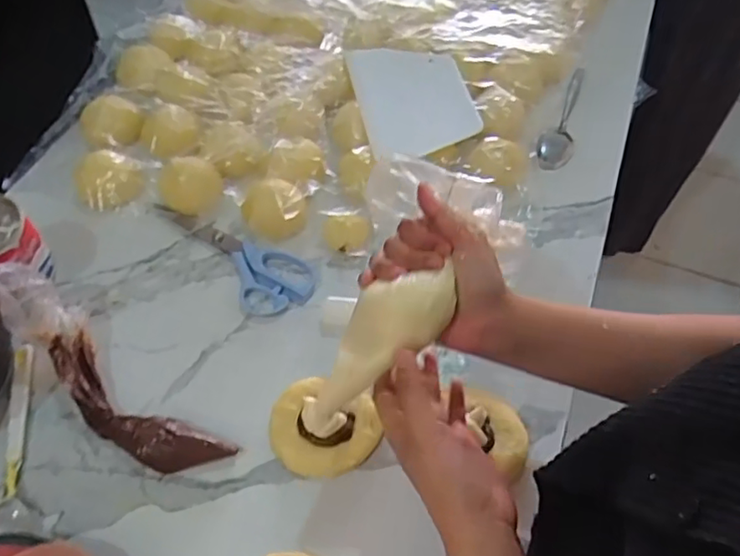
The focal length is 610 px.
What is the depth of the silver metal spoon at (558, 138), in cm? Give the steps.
Opposite edges: (575, 70), (561, 167)
True span across the view ≈ 11.8 cm
Span in the image = √((575 - 561)² + (167 - 70)²) = 98 px
Depth = focal length × true span / span in the image = 610 × 11.8 / 98 = 73.4 cm
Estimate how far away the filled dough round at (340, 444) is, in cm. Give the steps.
Opposite edges: (268, 428), (383, 428)
True span across the view ≈ 9.2 cm
Span in the image = 383 - 268 = 115 px
Depth = focal length × true span / span in the image = 610 × 9.2 / 115 = 48.8 cm
